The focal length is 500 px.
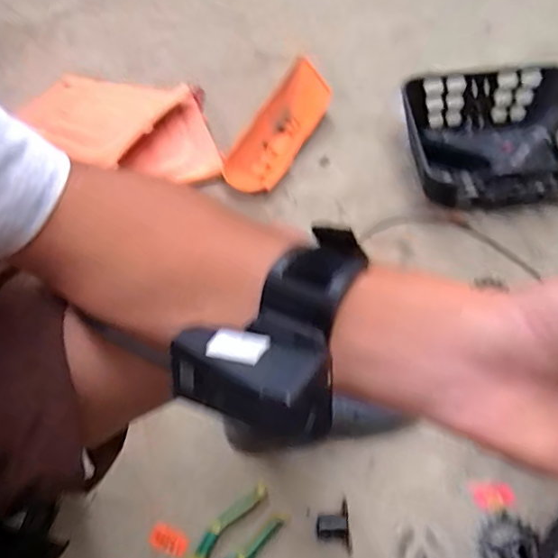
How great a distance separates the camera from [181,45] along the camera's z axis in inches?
47.69

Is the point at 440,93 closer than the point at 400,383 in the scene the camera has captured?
No

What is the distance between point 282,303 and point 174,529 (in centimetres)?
54.8

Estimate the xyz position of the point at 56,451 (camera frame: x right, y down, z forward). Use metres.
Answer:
(-0.152, 0.117, 0.339)

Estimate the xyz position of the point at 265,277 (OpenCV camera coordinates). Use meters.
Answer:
(-0.006, -0.001, 0.222)

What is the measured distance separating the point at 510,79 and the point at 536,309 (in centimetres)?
93.0

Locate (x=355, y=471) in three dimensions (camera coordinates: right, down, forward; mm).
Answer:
(101, 256, 670)

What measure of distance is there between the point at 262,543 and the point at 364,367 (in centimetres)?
52.1

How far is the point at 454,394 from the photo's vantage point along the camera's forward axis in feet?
0.625

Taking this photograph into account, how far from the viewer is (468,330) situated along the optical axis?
0.624 feet

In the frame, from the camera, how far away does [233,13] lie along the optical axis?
1295 millimetres

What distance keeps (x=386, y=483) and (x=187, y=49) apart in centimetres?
104.2

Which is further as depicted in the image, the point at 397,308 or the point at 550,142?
the point at 550,142

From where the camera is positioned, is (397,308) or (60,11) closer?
(397,308)

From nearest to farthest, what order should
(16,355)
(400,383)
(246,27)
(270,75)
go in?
(400,383) → (16,355) → (270,75) → (246,27)

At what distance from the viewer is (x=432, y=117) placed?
99.8cm

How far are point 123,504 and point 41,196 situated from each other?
1.776 feet

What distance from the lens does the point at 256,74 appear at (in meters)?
1.091

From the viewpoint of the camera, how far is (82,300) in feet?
0.883

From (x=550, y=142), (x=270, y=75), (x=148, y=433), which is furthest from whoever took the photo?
(x=270, y=75)

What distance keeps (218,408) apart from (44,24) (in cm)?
145.8

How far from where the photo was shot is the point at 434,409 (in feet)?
0.646

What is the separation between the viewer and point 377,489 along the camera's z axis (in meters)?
0.660
